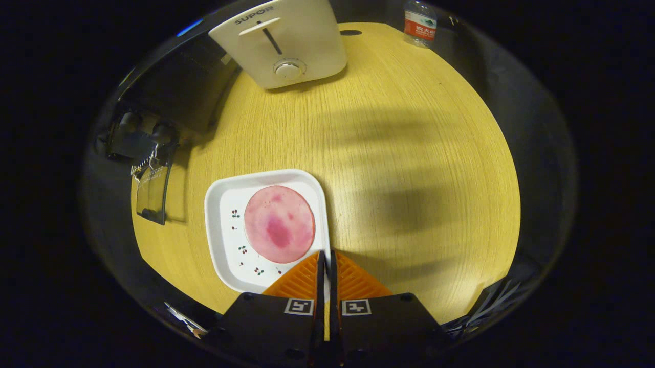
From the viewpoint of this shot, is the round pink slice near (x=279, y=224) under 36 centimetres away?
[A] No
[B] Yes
[B] Yes
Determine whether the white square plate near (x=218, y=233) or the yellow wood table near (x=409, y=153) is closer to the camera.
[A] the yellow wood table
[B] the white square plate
[A] the yellow wood table
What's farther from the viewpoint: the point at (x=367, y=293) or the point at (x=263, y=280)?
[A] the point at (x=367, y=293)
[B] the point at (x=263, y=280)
[B] the point at (x=263, y=280)
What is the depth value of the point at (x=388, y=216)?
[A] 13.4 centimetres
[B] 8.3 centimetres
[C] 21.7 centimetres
[A] 13.4 centimetres
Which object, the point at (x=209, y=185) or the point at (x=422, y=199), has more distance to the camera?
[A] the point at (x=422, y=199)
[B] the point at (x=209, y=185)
[B] the point at (x=209, y=185)
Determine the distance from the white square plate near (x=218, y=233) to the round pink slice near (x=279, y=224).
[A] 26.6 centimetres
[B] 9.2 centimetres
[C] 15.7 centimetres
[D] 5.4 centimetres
[B] 9.2 centimetres
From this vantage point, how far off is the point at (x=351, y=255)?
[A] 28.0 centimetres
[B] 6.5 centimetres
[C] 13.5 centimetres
[C] 13.5 centimetres
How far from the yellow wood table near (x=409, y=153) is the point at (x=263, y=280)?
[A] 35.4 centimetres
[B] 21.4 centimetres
[B] 21.4 centimetres
